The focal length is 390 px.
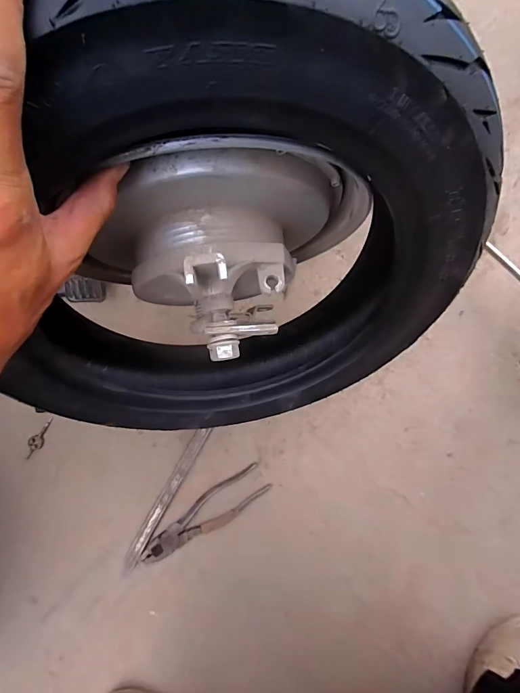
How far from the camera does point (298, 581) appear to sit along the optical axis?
0.52 metres

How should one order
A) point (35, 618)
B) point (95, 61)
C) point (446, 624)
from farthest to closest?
point (35, 618)
point (446, 624)
point (95, 61)

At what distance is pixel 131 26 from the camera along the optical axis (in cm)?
13.4

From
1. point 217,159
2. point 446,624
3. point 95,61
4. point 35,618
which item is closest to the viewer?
point 95,61

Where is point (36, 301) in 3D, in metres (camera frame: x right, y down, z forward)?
(-0.107, -0.022, 0.190)

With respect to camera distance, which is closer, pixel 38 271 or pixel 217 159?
pixel 38 271

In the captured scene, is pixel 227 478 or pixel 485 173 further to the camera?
pixel 227 478

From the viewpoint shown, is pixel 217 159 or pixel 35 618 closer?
pixel 217 159

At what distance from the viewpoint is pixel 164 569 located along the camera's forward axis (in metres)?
0.52

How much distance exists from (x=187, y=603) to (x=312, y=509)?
0.20 meters

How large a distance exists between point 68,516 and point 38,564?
0.07 m

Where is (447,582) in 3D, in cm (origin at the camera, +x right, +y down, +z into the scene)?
(23.3, 29.2, 48.9)

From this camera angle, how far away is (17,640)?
1.745 feet

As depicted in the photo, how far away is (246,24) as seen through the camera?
5.50 inches

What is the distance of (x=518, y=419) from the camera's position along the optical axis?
0.52 m

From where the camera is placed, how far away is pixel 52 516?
554 millimetres

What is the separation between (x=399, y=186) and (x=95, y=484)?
0.54 metres

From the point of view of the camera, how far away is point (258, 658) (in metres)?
0.51

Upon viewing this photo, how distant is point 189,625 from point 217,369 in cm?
34.7

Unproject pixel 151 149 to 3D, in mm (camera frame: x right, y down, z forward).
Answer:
(-55, -100, 201)

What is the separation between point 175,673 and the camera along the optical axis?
51.2 cm

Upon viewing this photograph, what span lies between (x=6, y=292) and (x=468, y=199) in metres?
0.24

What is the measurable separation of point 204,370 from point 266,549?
0.26m
